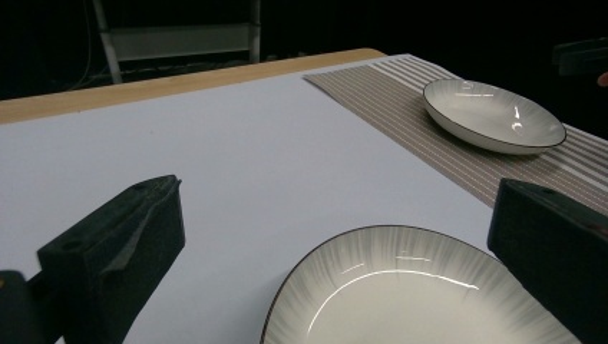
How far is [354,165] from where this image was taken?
0.34m

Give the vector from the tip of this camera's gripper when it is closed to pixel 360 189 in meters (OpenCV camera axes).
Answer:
(0.046, 0.010, 0.193)

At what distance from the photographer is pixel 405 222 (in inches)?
11.01

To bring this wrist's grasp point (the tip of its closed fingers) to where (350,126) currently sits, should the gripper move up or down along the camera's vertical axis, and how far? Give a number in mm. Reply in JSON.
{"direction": "up", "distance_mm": 65}

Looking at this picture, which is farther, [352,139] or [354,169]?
[352,139]

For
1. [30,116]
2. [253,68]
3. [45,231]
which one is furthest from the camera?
[253,68]

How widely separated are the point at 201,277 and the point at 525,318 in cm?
21.1

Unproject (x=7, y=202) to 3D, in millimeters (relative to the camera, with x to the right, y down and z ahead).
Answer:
(-232, 24, 242)

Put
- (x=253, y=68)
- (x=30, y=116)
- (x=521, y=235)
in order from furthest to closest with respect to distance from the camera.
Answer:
(x=253, y=68), (x=30, y=116), (x=521, y=235)

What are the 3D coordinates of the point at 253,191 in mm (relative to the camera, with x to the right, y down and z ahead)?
(-47, 17, 287)

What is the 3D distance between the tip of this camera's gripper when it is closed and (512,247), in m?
0.06

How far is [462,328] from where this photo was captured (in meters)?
0.20

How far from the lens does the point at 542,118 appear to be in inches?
17.33

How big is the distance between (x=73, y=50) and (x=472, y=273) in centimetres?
180.9

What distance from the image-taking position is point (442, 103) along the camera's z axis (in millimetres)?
476

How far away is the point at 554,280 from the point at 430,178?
275 millimetres

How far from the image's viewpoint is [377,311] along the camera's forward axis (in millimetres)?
202

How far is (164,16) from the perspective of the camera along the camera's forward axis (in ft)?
4.86

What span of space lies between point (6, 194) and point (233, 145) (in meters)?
0.19

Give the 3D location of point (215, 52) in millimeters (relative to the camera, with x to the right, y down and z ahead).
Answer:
(-488, -661, 1707)

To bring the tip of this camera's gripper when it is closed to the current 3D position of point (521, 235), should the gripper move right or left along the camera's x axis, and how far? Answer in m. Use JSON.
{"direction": "right", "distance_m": 0.046}

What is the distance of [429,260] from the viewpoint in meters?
0.22

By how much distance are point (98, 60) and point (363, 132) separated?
1.61 meters

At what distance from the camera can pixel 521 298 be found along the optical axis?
7.67 inches

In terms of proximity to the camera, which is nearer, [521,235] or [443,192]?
[521,235]

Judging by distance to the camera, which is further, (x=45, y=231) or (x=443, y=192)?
(x=443, y=192)

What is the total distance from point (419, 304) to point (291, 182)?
152 millimetres
